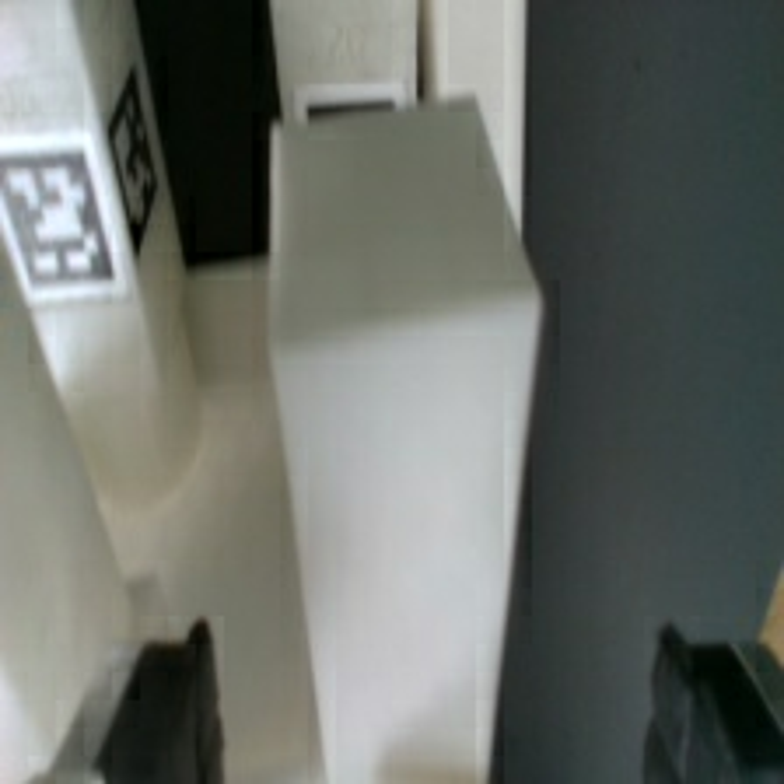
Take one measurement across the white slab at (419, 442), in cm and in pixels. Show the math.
True size ≈ 3.3 cm
Edges: (285, 442), (523, 442)
Size in the image = 523 − 285 = 238 px
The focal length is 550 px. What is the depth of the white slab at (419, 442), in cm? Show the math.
Depth = focal length × true size / size in the image = 550 × 3.3 / 238 = 7.6 cm
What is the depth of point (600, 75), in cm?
16.5
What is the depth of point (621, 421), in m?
0.225
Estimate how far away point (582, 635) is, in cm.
28.0
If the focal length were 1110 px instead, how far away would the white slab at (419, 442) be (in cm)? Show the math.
Depth = focal length × true size / size in the image = 1110 × 3.3 / 238 = 15.4 cm
